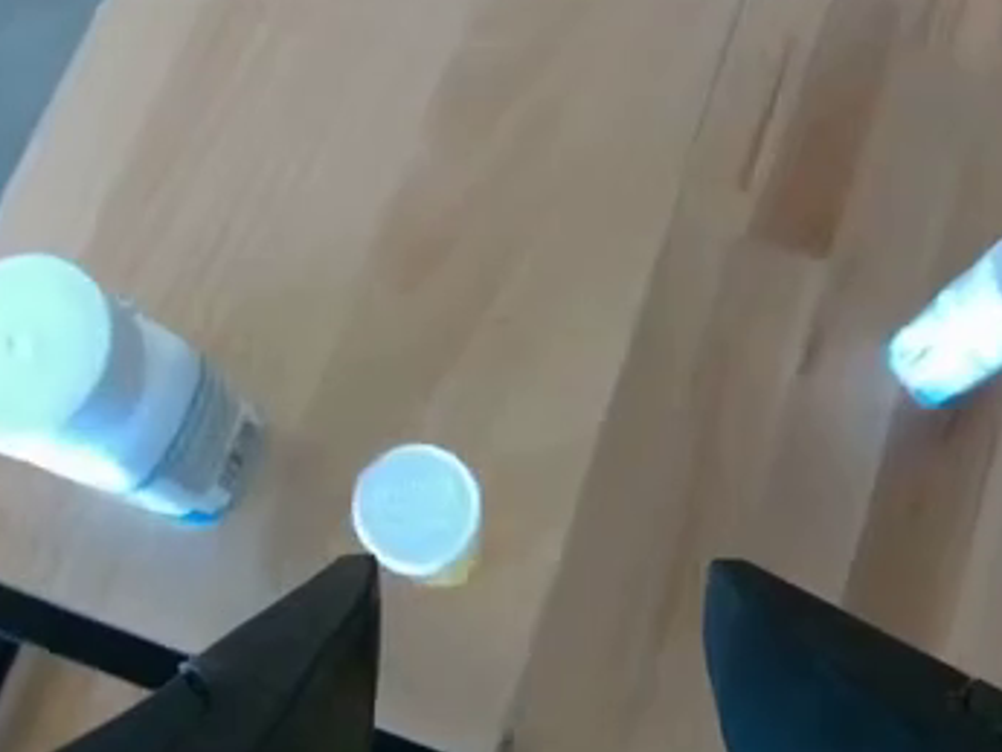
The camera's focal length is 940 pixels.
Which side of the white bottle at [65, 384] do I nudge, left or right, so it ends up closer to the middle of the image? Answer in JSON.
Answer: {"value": "left"}
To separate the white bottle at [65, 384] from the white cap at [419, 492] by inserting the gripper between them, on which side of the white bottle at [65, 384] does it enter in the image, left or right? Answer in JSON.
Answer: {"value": "right"}
